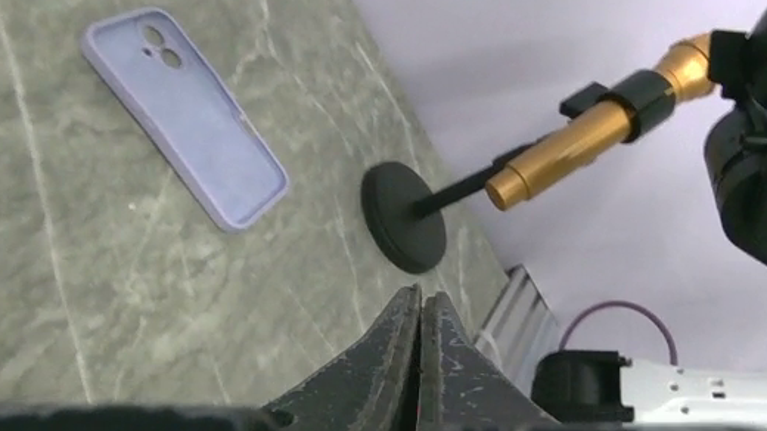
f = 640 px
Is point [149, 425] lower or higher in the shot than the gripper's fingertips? Point [149, 425] is lower in the shot.
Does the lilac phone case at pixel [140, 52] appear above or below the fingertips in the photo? The lilac phone case at pixel [140, 52] appears above the fingertips in the photo.
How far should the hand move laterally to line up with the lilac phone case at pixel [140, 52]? The lateral shift required before the jaws line up with the lilac phone case is 19.6cm to the left.
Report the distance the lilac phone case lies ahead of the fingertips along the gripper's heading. The remaining forward travel before the fingers are even with the lilac phone case is 26.2cm.
